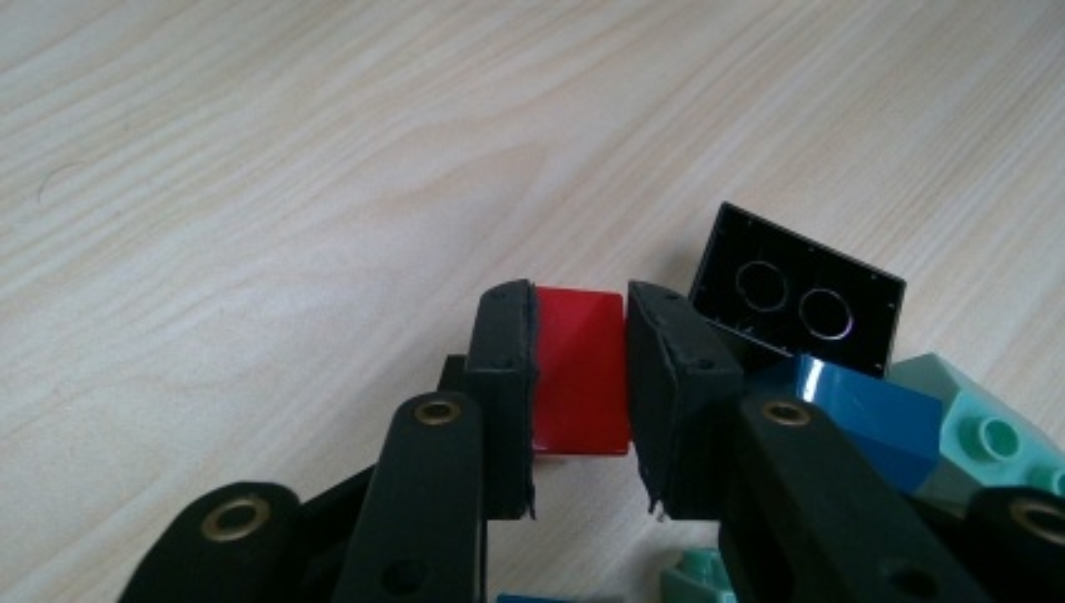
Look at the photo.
If sunlight bounced off a mirror at the red toy brick at (578, 370) and landed on the mint-green brick at (985, 425), which way in the frame would the reflected light travel, left or right?

Right

If you slide a sheet of paper up over the printed photo from its bottom edge, which of the blue brick at (867, 408) or the black brick at (794, 292) gets hidden first?

The blue brick

If this image loads line by line from the bottom up, which of the mint-green brick at (985, 425) or the black brick at (794, 292) appears on screen first?

The mint-green brick

Sweeping across the image from its left edge, which of the black brick at (794, 292) or the red toy brick at (578, 370) would the gripper draw level with first?

The red toy brick

Which way would a fan aimed from the mint-green brick at (985, 425) at the black brick at (794, 292) push the air, left or right as seen by the camera?

Left

